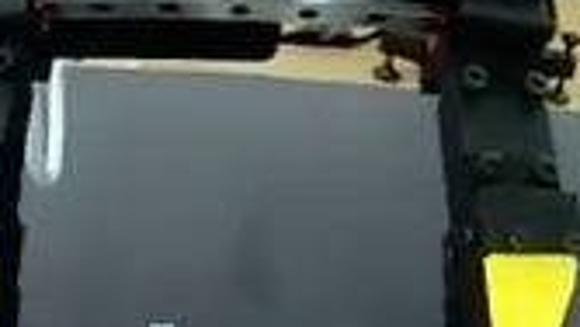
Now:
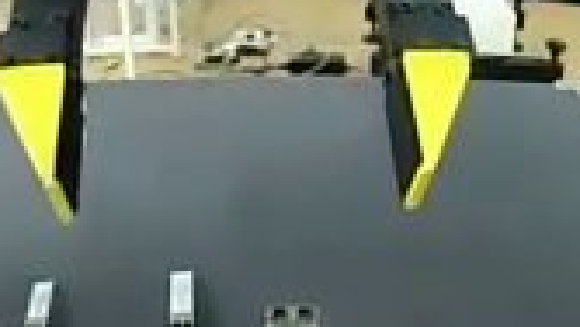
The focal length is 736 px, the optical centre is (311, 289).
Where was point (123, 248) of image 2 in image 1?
[105, 286]
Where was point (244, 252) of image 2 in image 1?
[236, 302]
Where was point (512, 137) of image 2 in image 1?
hidden
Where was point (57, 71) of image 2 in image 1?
out of view
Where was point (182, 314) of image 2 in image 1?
out of view
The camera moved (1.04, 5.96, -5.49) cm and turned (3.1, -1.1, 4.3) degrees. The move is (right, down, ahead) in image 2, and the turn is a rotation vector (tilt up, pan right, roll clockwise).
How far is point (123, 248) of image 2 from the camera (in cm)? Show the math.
In image 1: (105, 286)
Lens distortion: too large to triangulate
Estimated depth ≈ 49.9 cm
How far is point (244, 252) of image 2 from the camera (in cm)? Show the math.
In image 1: (236, 302)
Lens distortion: small
With the camera's turn undone = (236, 302) rotated by (-3.1, 1.1, -4.3) degrees = (253, 347)
Parallax in y = 347 - 252 = 95 px
Pixels from centre = 347 - 289 = 58 px
Depth = (focal length · move down - pixels from centre · move ahead) / parallax = (736 · 5.96 - 58 · (-5.49)) / 95 = (4386.56 - (-318.42)) / 95 = 4704.98 / 95 = 49.5 cm
